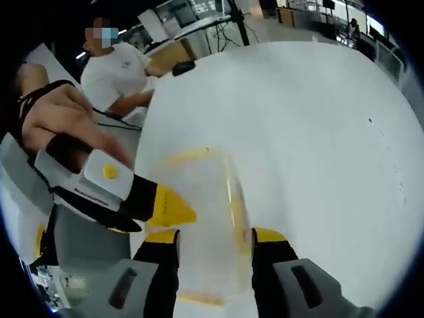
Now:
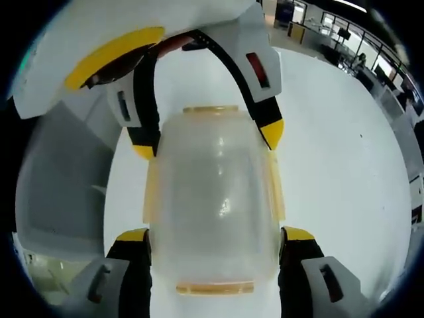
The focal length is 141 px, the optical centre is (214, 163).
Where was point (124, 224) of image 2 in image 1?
hidden
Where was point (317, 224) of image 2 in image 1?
[315, 242]
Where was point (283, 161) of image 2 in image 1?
[274, 181]
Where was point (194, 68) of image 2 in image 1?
[184, 95]
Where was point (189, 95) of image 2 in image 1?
[181, 128]
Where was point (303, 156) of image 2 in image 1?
[298, 170]
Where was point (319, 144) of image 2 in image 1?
[318, 149]
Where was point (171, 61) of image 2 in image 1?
[164, 91]
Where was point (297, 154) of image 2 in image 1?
[290, 169]
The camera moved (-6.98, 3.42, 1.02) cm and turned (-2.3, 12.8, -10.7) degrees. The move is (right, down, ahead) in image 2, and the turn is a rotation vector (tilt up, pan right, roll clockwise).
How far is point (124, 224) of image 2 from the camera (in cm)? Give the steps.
Match in image 1: hidden, so can't triangulate
Depth by eye ≈ 16.6 cm
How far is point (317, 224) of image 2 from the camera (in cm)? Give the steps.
Match in image 1: (315, 242)
Lens distortion: too large to triangulate
Depth by eye ≈ 15.5 cm
